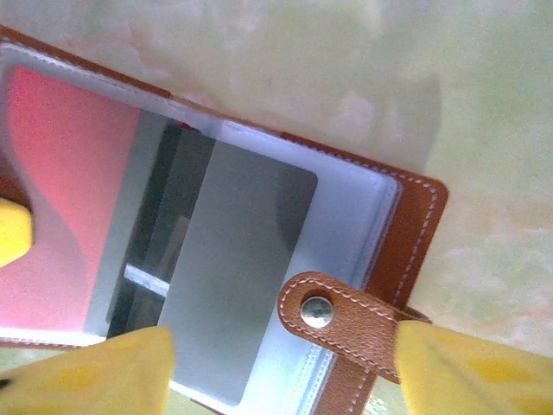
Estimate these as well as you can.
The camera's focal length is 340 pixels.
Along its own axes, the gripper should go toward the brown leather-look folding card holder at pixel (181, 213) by 0.03m left and 0.02m up.
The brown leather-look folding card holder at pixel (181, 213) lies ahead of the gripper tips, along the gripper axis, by 0.03m.
